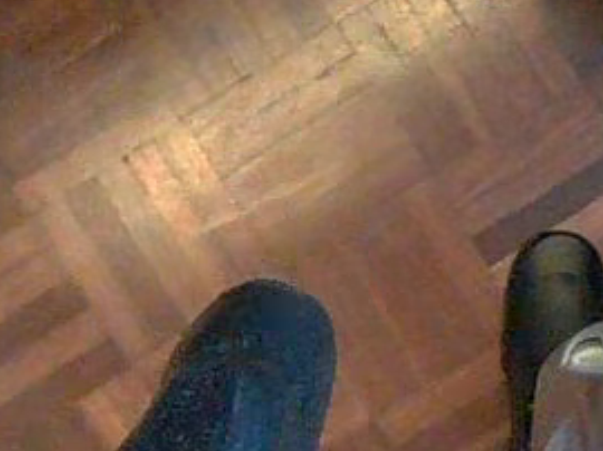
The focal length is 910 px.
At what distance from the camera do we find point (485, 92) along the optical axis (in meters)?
0.624

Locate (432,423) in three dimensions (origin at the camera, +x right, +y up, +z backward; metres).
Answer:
(0.093, -0.141, -0.632)

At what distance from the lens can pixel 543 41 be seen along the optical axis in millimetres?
619

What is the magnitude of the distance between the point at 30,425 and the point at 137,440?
0.641 meters

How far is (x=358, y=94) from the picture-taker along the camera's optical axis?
25.04 inches

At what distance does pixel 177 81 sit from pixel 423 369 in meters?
0.264

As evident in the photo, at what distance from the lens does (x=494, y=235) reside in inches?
24.56

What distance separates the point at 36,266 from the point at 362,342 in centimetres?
23.6

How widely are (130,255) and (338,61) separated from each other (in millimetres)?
199

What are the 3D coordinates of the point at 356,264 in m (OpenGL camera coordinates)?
(0.039, -0.028, -0.638)

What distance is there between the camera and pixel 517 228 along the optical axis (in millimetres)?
622

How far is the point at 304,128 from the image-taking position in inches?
25.28

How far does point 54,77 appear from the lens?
2.199 feet

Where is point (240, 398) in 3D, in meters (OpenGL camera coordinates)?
(-0.005, -0.014, -0.075)

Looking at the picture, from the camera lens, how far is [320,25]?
64.1 cm

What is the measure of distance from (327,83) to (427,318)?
6.98 inches

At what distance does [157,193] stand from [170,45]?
0.335ft

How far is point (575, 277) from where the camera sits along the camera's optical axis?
1.922ft
